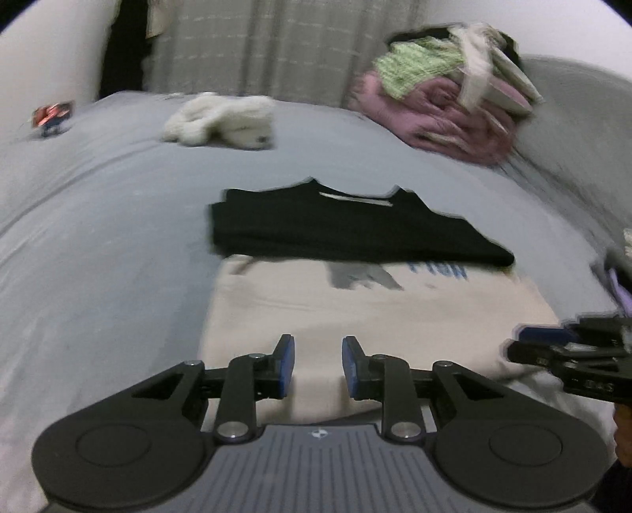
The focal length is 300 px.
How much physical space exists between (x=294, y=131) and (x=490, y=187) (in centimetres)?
59.2

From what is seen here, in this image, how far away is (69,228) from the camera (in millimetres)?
251

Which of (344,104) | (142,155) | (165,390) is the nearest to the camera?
(165,390)

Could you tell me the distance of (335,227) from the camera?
32.3 centimetres

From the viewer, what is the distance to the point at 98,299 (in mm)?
194

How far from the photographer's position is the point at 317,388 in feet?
0.530

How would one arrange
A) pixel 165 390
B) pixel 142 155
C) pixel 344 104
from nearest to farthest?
pixel 165 390
pixel 142 155
pixel 344 104

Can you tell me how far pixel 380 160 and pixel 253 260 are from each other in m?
0.525

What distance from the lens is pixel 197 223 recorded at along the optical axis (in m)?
0.307

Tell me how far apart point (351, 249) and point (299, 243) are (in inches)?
2.11

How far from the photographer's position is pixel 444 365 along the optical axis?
93 mm

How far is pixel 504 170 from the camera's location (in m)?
0.970

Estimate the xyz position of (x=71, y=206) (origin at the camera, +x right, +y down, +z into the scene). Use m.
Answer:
(-0.331, -0.090, 0.283)

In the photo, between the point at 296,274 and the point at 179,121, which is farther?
the point at 179,121

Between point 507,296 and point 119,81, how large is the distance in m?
2.635

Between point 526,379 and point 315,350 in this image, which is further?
point 526,379

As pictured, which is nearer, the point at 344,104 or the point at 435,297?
the point at 435,297

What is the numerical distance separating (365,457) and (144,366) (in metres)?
0.171

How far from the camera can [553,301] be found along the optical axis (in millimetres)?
332

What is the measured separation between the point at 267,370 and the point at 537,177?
46.12 inches

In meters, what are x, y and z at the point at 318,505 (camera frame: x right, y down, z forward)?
(0.000, 0.040, 0.039)

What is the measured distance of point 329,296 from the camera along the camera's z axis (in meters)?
0.251

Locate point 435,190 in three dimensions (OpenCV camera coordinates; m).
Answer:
(0.252, -0.182, 0.583)
